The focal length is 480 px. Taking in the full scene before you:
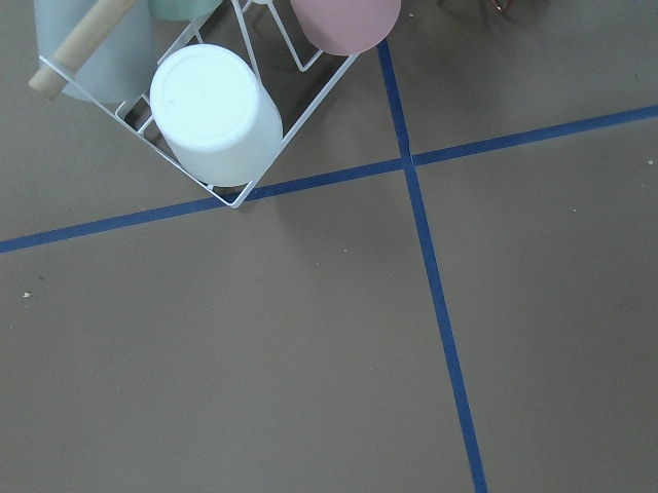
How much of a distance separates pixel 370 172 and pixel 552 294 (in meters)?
0.183

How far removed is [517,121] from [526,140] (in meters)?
0.018

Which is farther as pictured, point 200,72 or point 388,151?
point 388,151

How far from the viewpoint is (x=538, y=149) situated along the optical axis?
0.406m

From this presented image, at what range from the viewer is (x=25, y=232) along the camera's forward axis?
420 millimetres

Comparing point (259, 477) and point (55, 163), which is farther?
point (55, 163)

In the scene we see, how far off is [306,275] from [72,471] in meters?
0.258

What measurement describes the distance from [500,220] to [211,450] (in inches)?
12.18

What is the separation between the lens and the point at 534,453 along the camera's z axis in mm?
387

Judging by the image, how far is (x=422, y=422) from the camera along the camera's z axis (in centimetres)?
39.3

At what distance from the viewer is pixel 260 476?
395 millimetres

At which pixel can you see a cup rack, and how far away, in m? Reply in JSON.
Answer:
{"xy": [245, 193], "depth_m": 0.408}

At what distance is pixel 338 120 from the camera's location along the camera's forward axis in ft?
1.364

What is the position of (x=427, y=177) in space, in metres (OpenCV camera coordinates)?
(0.083, -0.062, 0.409)

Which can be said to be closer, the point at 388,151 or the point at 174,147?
the point at 174,147

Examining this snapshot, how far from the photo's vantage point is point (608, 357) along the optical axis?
0.391 metres

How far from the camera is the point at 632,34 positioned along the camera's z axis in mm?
410

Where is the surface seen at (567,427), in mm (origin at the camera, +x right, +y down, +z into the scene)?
(193, 145, 388)
